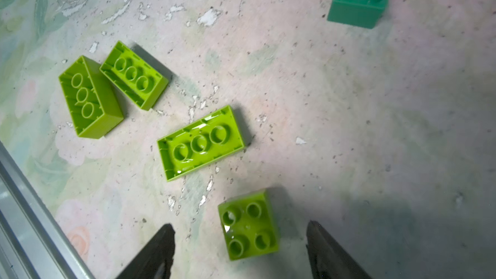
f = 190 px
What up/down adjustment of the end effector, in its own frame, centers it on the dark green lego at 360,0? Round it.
Up: 10 cm.
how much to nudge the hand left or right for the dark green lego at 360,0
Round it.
Right: 8 cm.
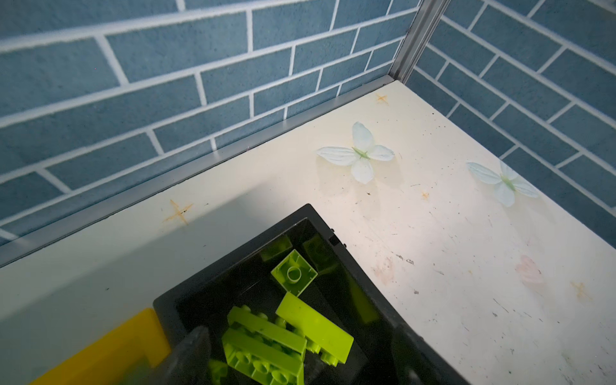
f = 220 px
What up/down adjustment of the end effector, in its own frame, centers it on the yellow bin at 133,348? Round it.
Down: 3 cm.
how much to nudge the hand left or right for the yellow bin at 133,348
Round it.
Left: 9 cm.
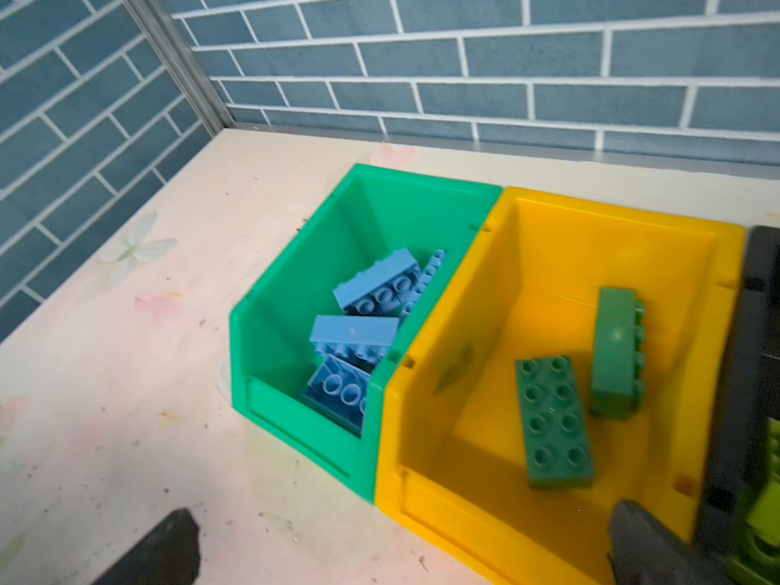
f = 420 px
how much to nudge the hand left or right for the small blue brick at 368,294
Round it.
Left: 2 cm.
